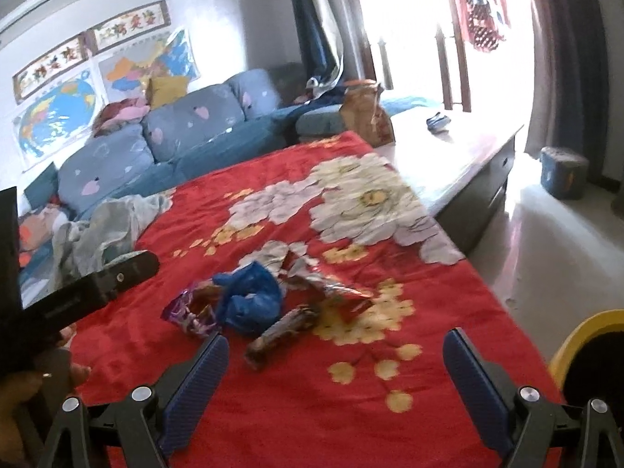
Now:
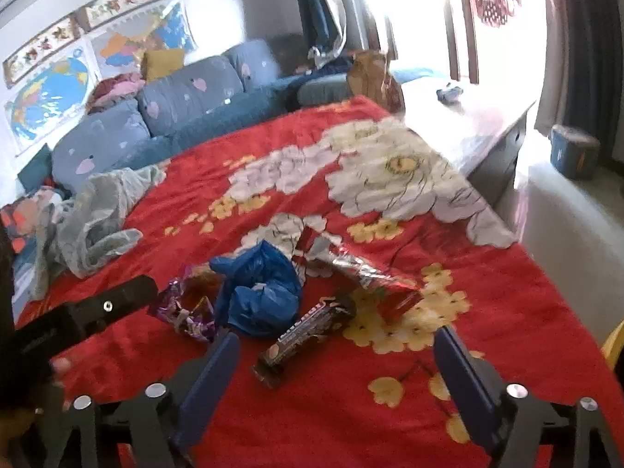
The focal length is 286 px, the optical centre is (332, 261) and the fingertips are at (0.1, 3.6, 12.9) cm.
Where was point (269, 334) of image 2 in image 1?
[255, 331]
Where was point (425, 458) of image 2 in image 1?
[370, 423]
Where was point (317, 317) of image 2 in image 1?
[292, 318]
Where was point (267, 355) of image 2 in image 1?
[254, 345]
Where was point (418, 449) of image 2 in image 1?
[364, 416]
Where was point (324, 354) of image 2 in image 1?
[297, 345]
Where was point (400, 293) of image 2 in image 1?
[355, 300]
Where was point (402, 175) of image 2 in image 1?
[373, 207]
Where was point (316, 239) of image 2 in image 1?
[295, 260]
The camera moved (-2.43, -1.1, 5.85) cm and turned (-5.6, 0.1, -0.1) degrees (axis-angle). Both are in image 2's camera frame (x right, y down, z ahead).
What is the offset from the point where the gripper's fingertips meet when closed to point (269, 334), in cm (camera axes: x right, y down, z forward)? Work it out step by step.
Match in image 1: (255, 331)
Lens distortion: small
With the camera's turn undone = (255, 331) rotated by (5.6, -0.1, 0.1) degrees = (256, 302)
Shift in y = 302 - 334 = -32 px
Pixels from centre = 302 - 261 = 41 px
Depth = (focal length · move down - pixels from centre · move ahead) / shift = (286 · (-1.1) - 41 · 5.85) / (-32) = (-314.6 - 239.85) / (-32) = -554.45 / (-32) = 17.3 cm
Right of the camera ≈ -4.0 cm
Down from the camera ≈ 4.7 cm
Offset = (right, down, depth) - fingertips = (-4.0, 4.7, 17.3) - (0.1, 3.6, 12.9) = (-4.1, 1.1, 4.4) cm
Is that point where the fingertips would close? no
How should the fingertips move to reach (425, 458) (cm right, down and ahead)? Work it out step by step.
Match in image 1: (370, 423)
Lens distortion: too large to triangulate
Depth by eye ≈ 11.3 cm
Right of the camera ≈ 4.7 cm
Down from the camera ≈ 10.0 cm
Offset = (right, down, depth) - fingertips = (4.7, 10.0, 11.3) - (0.1, 3.6, 12.9) = (4.6, 6.4, -1.6) cm
Is that point where the fingertips would close? no
